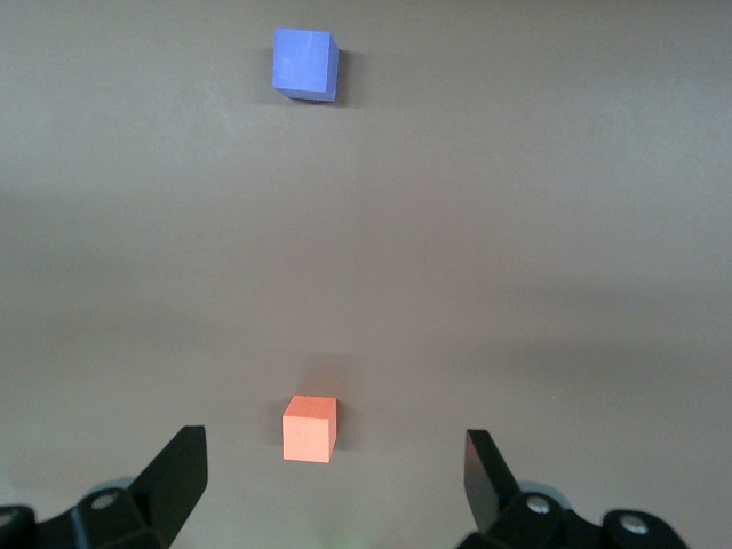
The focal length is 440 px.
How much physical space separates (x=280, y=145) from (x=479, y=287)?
0.309m

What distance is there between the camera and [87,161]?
57.6 centimetres

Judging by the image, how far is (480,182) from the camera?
1.775 feet

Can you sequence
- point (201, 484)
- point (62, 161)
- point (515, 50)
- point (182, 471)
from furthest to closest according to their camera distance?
1. point (62, 161)
2. point (515, 50)
3. point (201, 484)
4. point (182, 471)

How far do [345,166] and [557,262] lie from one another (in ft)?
0.954

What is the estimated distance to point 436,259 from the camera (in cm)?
56.6

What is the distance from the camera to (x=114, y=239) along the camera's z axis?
0.596 meters

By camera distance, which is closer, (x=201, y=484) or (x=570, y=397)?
(x=201, y=484)

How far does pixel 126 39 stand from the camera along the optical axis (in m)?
0.540

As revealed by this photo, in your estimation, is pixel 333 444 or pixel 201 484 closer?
pixel 201 484

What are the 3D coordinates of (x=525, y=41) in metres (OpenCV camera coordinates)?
(0.180, -0.269, 0.504)

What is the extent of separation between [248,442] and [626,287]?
0.557 meters

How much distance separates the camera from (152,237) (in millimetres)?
591

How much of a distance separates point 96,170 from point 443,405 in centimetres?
55.9

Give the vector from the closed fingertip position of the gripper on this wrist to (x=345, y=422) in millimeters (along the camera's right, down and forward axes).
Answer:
(-22, 147, 462)

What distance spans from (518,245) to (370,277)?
192mm

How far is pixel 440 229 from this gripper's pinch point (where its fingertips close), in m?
0.423

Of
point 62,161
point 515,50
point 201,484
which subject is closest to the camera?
point 201,484

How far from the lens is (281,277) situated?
1.928 feet

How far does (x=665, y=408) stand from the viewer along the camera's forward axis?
58.1cm

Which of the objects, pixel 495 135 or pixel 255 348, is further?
pixel 255 348

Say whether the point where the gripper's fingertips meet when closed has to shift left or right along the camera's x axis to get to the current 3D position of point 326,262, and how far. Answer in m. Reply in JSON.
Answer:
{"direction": "left", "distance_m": 0.044}

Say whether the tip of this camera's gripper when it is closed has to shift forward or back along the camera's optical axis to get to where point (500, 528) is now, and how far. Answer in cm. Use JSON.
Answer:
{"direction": "back", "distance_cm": 6.5}

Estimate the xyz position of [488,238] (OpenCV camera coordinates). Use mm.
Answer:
(150, -47, 554)

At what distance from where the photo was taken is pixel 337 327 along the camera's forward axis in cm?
59.6

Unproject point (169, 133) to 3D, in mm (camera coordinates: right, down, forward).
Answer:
(-253, -182, 559)
